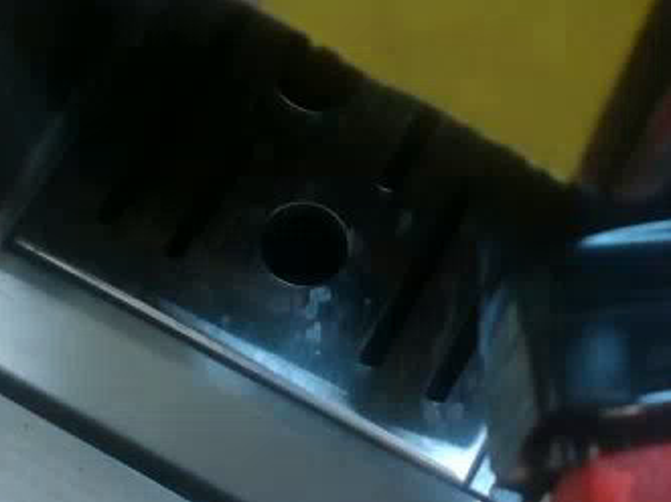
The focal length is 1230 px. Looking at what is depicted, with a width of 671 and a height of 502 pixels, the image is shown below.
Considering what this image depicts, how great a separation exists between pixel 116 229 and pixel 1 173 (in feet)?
0.083

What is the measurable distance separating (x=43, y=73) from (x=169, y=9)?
4.1 centimetres

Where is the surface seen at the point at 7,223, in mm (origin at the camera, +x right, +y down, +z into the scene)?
(-66, -5, 255)

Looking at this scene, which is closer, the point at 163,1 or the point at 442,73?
the point at 442,73

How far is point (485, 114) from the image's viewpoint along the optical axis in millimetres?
83

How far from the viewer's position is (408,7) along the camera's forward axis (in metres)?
0.077

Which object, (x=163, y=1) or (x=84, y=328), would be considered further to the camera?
(x=163, y=1)

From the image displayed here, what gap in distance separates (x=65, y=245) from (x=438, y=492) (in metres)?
0.091

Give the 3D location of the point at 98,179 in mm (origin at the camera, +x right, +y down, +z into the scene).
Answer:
(-49, -15, 261)

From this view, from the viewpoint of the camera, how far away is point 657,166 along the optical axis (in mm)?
83

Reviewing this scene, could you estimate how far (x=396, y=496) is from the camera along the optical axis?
0.798ft

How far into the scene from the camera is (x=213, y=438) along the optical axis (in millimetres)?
248

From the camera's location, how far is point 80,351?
25.3 cm

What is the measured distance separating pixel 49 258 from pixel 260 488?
0.210 ft

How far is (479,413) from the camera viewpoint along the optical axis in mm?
248

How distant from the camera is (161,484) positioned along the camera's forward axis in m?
0.246

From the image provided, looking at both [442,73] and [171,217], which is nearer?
[442,73]

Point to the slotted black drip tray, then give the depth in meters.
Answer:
(230, 268), 0.256 meters
